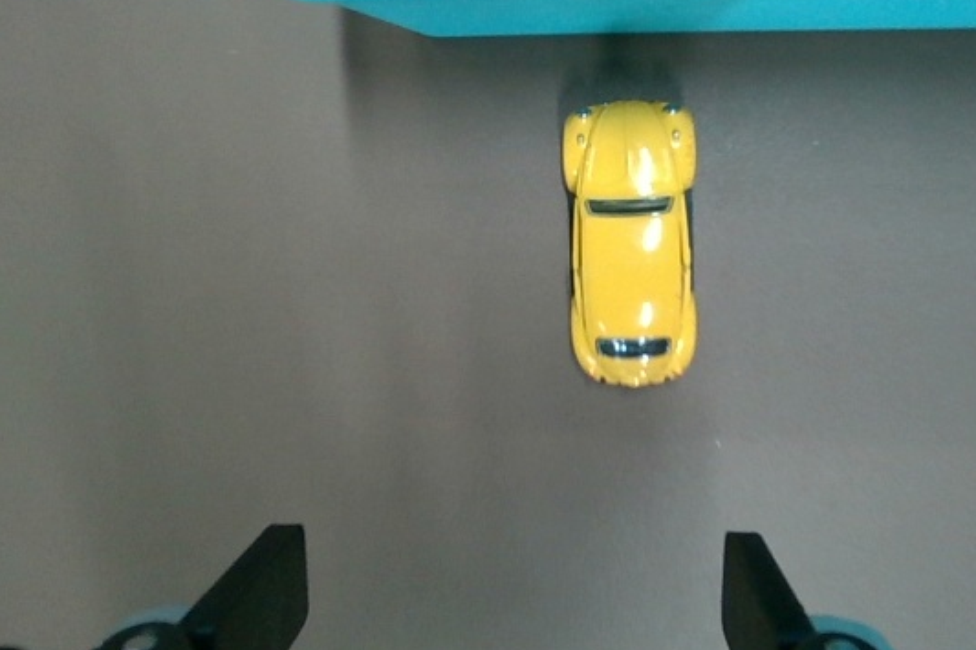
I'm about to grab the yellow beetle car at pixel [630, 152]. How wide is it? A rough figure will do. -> 4 cm
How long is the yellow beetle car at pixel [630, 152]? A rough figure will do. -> 10 cm
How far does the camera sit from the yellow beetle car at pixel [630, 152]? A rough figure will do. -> 24 cm
